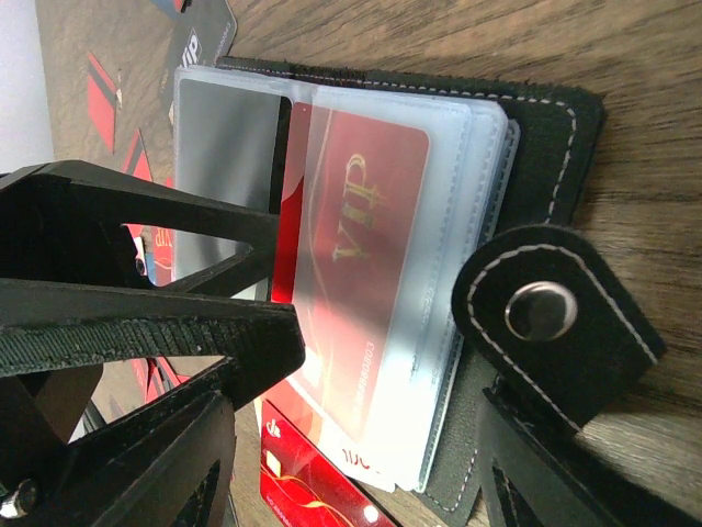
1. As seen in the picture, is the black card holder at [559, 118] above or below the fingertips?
above
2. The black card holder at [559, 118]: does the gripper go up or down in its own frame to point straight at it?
up
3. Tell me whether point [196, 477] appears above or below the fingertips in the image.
below
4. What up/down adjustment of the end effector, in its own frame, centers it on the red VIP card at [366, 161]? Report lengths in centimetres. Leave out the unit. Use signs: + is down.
-5
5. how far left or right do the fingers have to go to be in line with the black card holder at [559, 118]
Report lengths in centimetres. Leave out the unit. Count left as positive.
-4
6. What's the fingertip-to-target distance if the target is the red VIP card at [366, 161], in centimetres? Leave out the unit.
6
